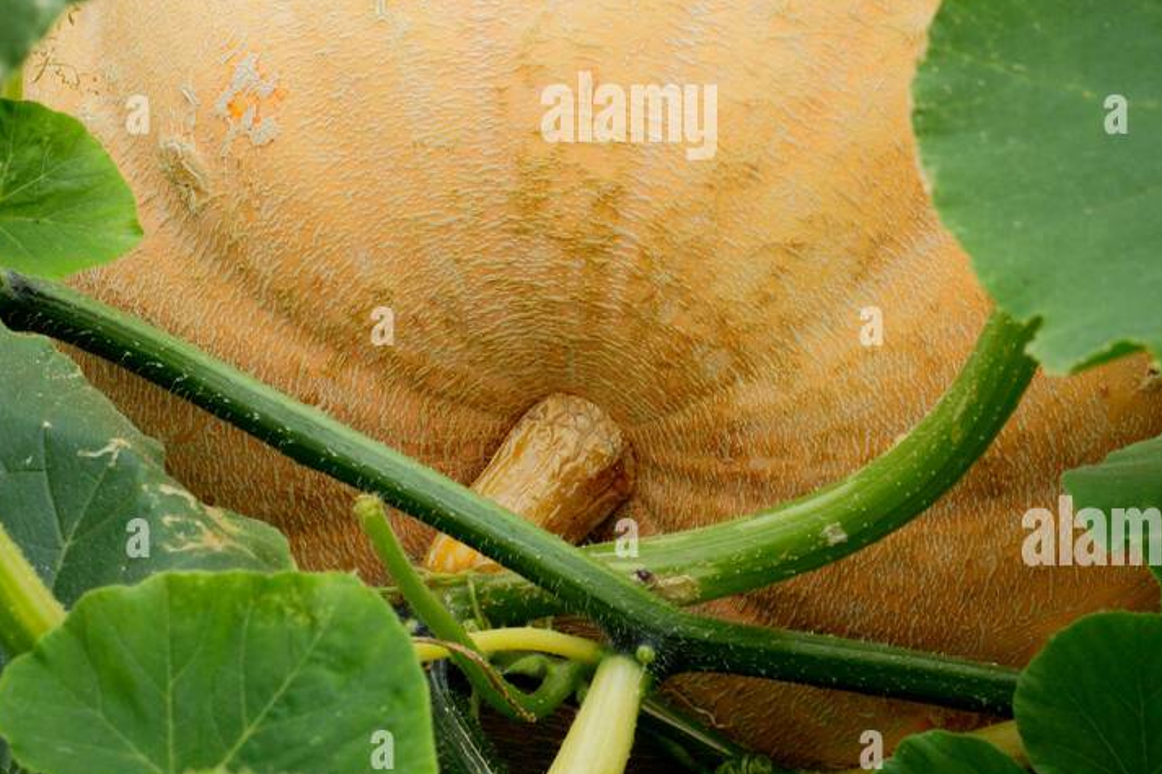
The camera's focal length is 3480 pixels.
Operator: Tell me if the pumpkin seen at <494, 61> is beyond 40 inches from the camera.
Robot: yes
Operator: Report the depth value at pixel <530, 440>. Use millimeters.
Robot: 1326 millimeters
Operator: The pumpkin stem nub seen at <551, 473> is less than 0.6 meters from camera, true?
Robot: no
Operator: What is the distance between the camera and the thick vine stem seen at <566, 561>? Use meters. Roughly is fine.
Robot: 1.21 meters
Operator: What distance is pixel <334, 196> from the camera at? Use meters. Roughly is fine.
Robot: 1.29 meters
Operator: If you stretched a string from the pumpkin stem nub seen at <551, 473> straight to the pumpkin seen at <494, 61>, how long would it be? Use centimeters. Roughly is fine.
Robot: 16 centimeters
